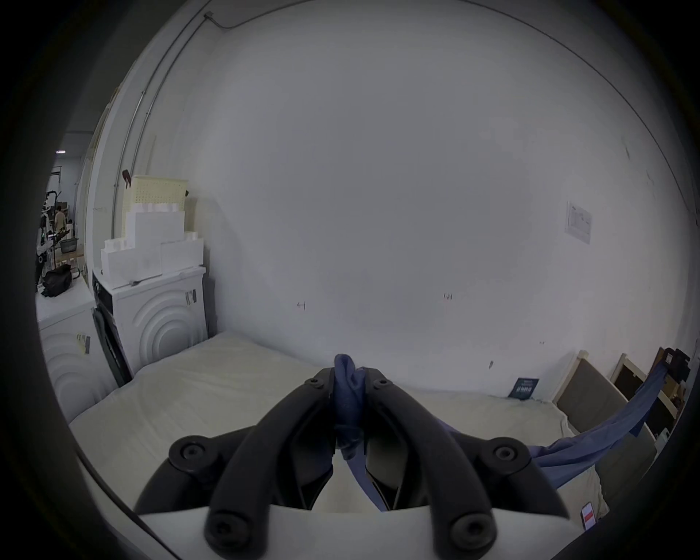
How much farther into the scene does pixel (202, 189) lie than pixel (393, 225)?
My estimate is 20.5 cm.
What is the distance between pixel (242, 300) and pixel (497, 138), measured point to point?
Roughly 152.0 cm in a straight line.
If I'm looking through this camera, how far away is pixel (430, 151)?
Maybe 70.1 cm.
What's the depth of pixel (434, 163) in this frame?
It's about 70.8 cm away.
